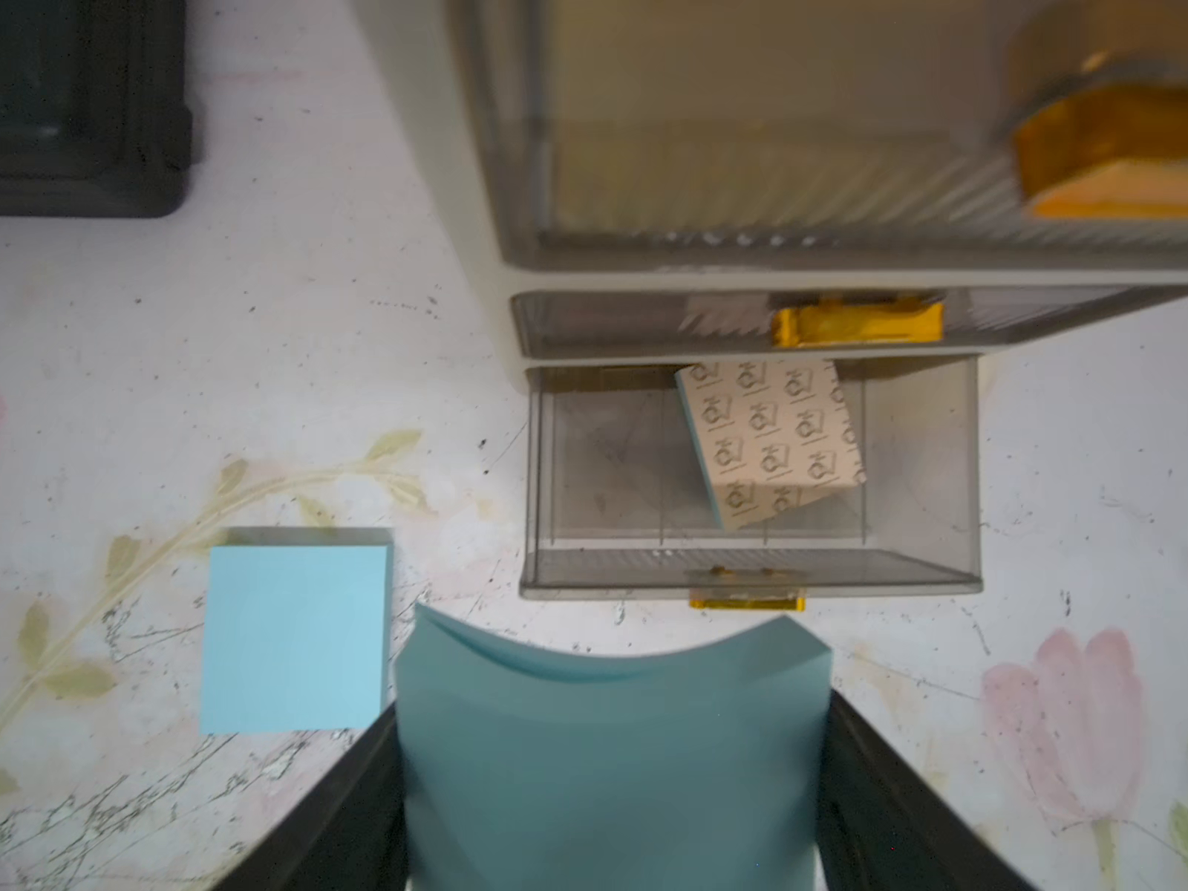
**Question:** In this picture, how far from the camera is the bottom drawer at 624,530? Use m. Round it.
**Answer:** Maybe 0.26 metres.

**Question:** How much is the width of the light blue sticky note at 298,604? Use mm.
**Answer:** About 80 millimetres, judging by the image.

